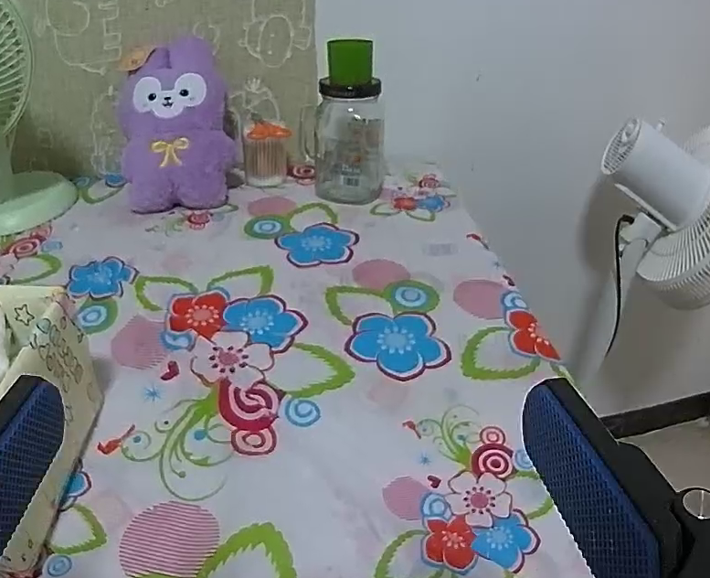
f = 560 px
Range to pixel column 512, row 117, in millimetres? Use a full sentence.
From the viewpoint of this photo, pixel column 512, row 117 is 786 mm away.

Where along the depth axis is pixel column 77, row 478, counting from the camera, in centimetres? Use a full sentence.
The estimated depth of pixel column 77, row 478 from the camera is 31.0 cm.

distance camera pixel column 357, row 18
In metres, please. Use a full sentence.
In camera coordinates, pixel column 357, row 18 has a depth of 0.685 m.

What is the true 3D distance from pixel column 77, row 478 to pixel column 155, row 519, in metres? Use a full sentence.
The vector from pixel column 77, row 478 to pixel column 155, row 519 has a length of 0.062 m.

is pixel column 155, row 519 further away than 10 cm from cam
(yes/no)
Yes.

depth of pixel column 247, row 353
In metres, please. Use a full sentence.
The distance from the camera to pixel column 247, row 353 is 0.429 m.

